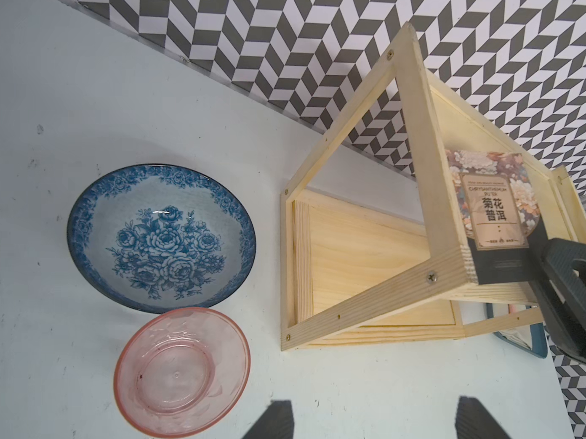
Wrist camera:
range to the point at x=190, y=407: 241 mm
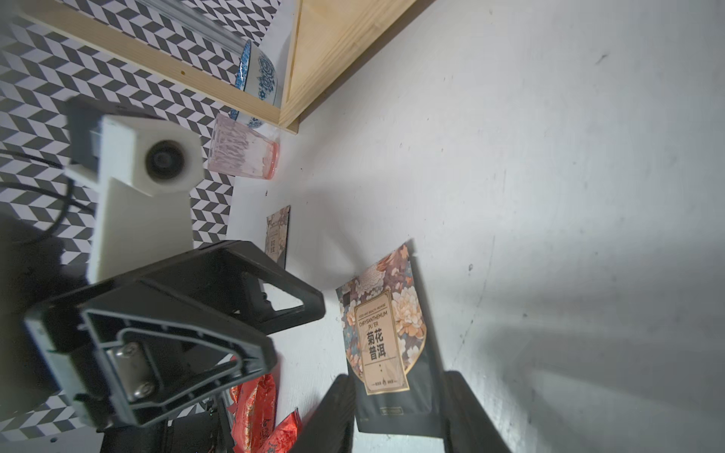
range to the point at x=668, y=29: 77 mm
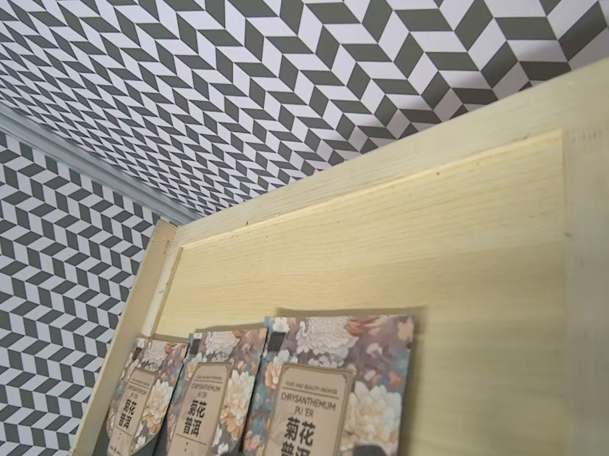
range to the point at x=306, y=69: 357 mm
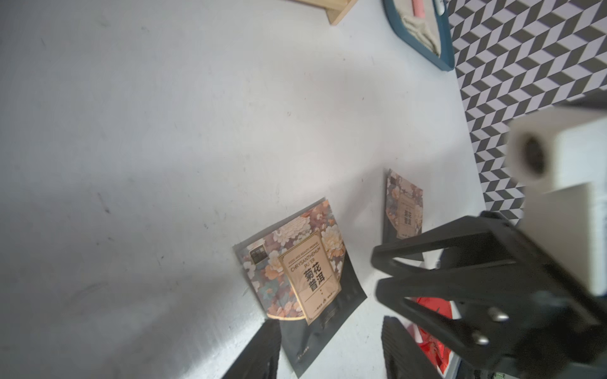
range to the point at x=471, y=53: 486 mm
